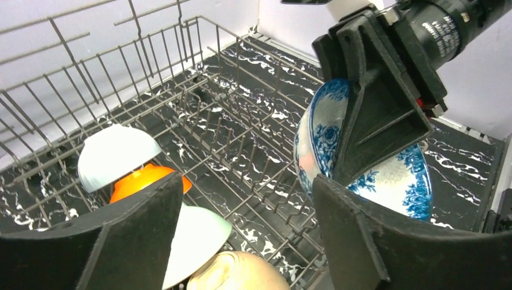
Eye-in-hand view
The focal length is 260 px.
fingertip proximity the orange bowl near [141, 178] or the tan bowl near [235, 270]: the tan bowl
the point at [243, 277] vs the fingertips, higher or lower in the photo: lower
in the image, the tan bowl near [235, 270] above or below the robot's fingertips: below
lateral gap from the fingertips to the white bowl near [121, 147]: 18 centimetres to the left
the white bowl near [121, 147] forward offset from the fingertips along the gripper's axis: 15 centimetres
